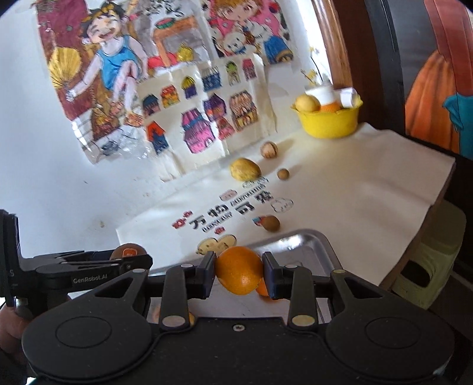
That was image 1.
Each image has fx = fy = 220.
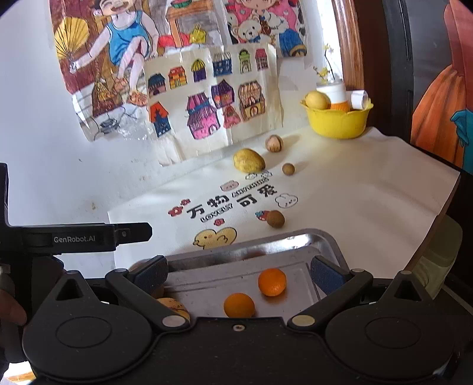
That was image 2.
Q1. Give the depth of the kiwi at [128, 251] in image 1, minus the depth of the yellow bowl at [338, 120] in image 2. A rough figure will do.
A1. -25 cm

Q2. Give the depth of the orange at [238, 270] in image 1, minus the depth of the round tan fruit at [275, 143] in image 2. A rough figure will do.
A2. -42 cm

